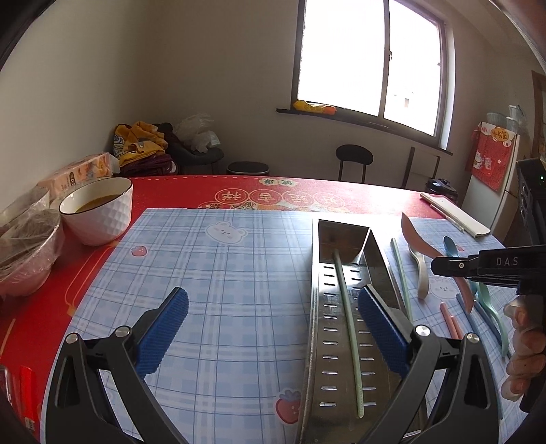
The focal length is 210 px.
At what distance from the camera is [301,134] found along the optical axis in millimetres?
1167

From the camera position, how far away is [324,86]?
114.3cm

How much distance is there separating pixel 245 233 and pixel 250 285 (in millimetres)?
106

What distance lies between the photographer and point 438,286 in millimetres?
234

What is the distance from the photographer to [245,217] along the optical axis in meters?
0.367

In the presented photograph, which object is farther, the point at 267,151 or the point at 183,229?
the point at 267,151

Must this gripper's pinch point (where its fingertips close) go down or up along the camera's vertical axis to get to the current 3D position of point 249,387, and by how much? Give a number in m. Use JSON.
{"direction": "down", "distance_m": 0.094}

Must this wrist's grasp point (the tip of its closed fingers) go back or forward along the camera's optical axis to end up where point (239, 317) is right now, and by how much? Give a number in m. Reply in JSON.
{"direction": "forward", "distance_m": 0.064}

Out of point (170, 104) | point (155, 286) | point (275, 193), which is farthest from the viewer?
point (170, 104)

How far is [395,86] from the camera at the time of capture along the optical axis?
1.132 meters

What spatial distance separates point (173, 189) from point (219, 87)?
2.881 ft

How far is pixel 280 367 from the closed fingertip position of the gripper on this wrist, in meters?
0.088

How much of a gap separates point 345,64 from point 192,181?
134.0 centimetres

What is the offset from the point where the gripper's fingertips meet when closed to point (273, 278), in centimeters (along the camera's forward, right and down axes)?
(11.5, 0.3, 2.6)

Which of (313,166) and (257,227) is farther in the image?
(313,166)

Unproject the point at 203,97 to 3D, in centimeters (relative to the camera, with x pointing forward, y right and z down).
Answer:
(99.4, -39.1, -74.3)

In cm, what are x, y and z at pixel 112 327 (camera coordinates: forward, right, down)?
(15.3, -16.4, 10.4)

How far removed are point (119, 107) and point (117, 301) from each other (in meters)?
0.944

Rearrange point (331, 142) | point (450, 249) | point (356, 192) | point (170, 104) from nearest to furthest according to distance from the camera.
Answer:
1. point (450, 249)
2. point (356, 192)
3. point (170, 104)
4. point (331, 142)

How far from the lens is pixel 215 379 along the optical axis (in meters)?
0.135

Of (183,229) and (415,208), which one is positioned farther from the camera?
(415,208)

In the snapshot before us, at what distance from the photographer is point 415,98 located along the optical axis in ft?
3.858

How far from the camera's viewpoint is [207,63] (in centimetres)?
89.0

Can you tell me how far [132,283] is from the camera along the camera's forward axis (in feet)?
0.688

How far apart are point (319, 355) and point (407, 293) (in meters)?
0.151

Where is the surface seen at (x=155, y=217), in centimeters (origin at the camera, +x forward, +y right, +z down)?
(34.3, -21.3, -1.8)

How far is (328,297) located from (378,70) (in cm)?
164.4
